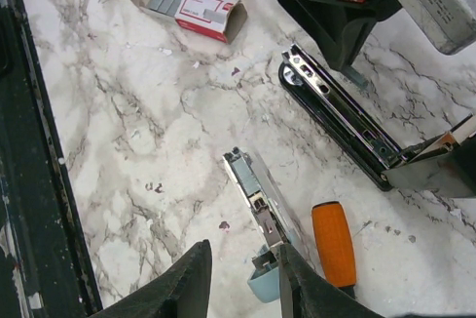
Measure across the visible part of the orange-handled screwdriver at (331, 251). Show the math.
True span ~ 2.6 cm
Endpoints: (318, 255), (352, 247)
Apparent span = sqrt((352 - 318)**2 + (255 - 247)**2) = 35 px
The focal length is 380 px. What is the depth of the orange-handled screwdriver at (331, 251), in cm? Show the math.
Depth = focal length * true span / apparent span = 380 * 2.6 / 35 = 28.2 cm
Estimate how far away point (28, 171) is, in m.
0.42
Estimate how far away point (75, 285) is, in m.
0.37
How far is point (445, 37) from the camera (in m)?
0.14
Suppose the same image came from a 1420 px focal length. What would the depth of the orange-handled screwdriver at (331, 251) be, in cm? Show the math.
Depth = focal length * true span / apparent span = 1420 * 2.6 / 35 = 105.5 cm
